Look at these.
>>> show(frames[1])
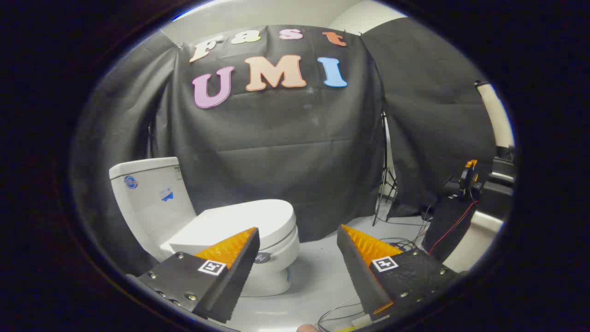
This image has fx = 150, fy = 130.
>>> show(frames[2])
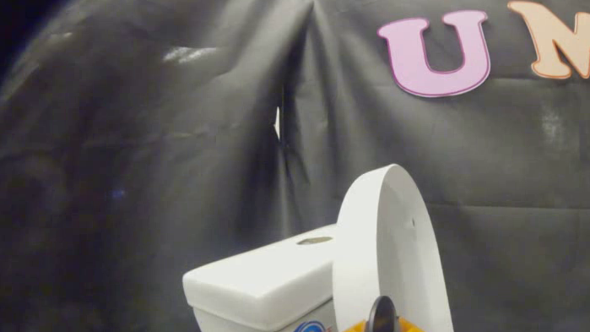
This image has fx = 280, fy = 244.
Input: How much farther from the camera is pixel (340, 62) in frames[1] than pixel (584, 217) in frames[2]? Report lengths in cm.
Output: 31.8cm
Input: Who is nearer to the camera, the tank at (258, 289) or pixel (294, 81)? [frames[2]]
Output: The tank at (258, 289)
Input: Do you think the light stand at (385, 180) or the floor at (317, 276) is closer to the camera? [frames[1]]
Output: The floor
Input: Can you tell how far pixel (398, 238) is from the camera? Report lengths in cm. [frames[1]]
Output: ~78.6cm
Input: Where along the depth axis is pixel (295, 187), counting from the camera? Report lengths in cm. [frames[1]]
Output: ~83.4cm
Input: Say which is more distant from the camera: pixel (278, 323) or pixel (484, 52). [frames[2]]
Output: Pixel (484, 52)
